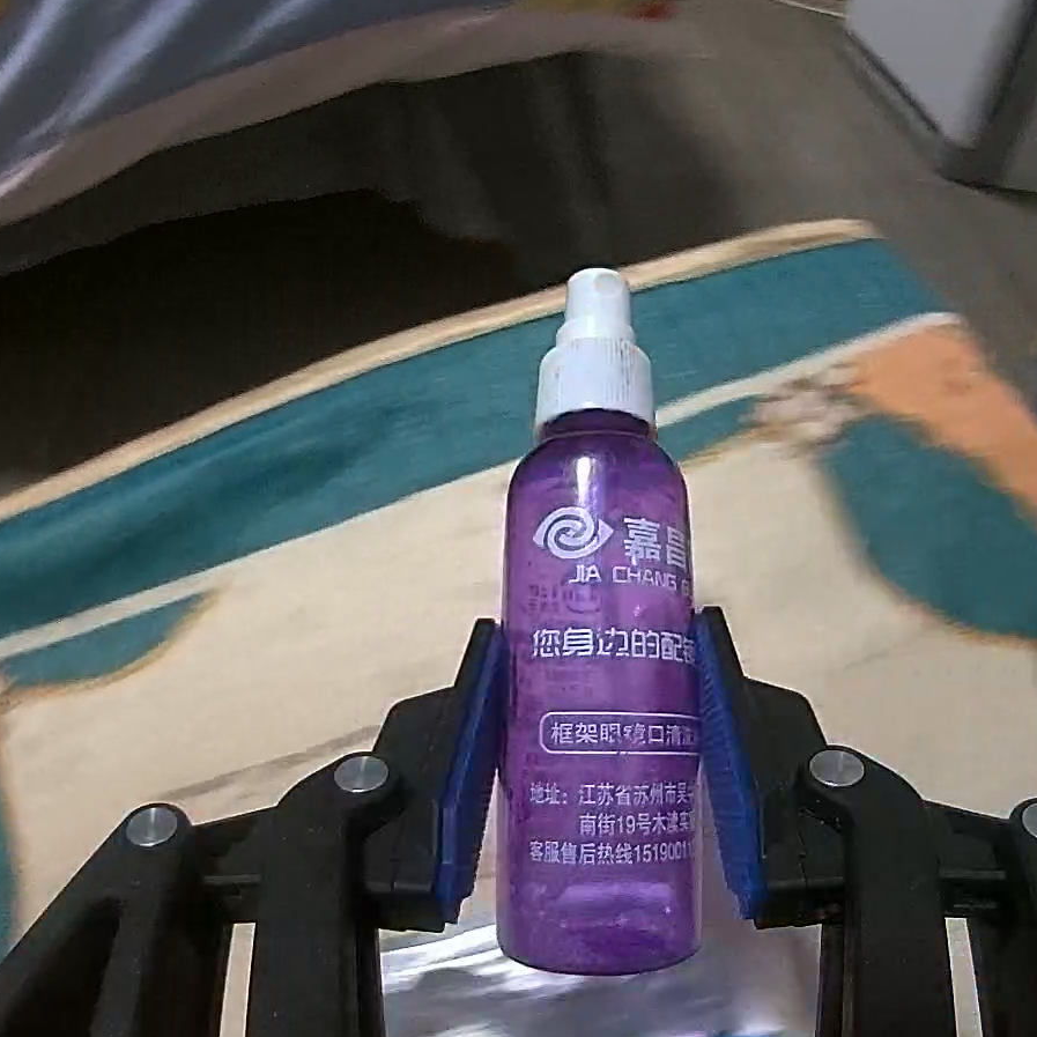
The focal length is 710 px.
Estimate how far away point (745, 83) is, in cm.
85.1
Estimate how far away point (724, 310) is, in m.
0.270
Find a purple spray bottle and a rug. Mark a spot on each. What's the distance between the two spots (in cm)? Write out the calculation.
Purple spray bottle: pixel (599, 765), depth ≈ 9.3 cm
Rug: pixel (200, 614), depth ≈ 19.4 cm
Difference across the image ≈ 12.6 cm
Depth difference = 19.4 - 9.3 = 10.1 cm
Total distance = √(difference across the image² + depth difference²) = √(12.6² + 10.1²) = 16.1 cm
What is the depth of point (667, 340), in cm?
26.0
